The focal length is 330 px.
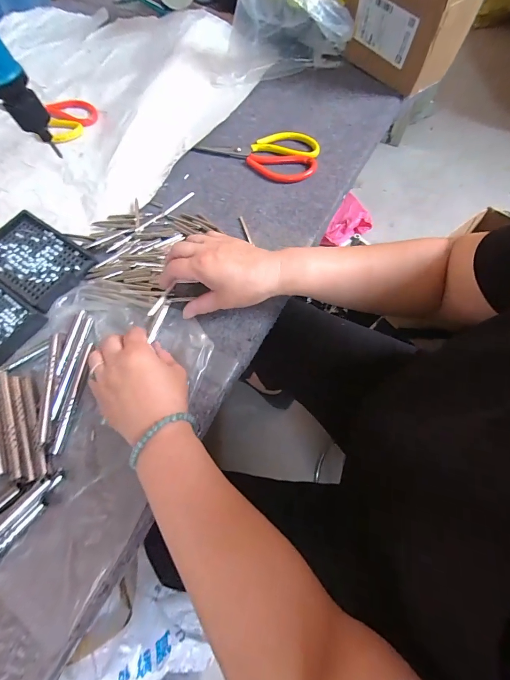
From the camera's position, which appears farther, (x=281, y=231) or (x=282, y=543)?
(x=281, y=231)

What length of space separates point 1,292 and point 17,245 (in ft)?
0.23

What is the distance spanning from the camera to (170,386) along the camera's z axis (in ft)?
0.99

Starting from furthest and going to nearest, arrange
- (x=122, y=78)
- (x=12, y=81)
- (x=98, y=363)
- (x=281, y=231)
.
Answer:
(x=122, y=78)
(x=281, y=231)
(x=98, y=363)
(x=12, y=81)

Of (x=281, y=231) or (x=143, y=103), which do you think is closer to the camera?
(x=281, y=231)

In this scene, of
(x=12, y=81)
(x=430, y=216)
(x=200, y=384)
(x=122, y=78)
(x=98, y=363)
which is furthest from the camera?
(x=430, y=216)

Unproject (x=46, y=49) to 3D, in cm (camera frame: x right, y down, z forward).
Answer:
(-47.3, -66.1, 63.7)

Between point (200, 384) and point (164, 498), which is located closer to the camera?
point (164, 498)

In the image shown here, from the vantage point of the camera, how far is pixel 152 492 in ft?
0.90

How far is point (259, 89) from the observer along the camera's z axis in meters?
0.54

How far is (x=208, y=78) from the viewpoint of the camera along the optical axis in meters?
0.54

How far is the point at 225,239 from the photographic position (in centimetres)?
34.2

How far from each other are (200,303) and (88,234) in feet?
0.71

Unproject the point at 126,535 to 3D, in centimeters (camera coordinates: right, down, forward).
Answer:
(-11.0, 15.8, 30.9)

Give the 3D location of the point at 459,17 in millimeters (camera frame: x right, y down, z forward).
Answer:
(311, -495, 423)

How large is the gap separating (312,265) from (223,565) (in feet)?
0.83

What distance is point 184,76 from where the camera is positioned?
0.51 metres

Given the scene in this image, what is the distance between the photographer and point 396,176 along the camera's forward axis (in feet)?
4.11

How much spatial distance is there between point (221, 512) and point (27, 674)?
7.30 inches

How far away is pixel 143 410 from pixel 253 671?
0.574 feet

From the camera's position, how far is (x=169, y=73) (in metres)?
0.50

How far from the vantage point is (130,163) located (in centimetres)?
47.0

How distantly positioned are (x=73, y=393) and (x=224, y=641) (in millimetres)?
251
